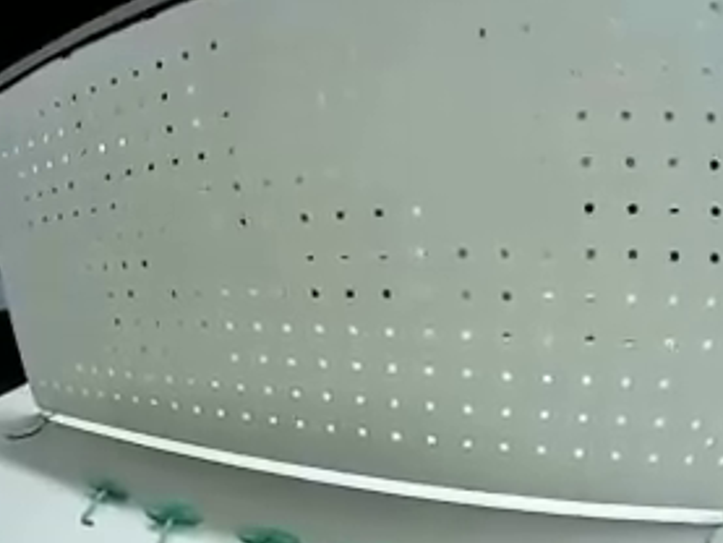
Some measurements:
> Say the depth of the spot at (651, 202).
28.3 cm
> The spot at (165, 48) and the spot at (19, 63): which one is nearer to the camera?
the spot at (165, 48)
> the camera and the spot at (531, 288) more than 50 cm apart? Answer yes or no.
no
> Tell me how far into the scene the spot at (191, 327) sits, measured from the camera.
42.8 cm
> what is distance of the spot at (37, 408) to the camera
59.5 cm
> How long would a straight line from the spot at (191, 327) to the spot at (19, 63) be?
506.0 cm
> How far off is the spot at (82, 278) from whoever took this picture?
46.8 cm
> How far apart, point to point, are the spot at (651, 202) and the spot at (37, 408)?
68.5 cm
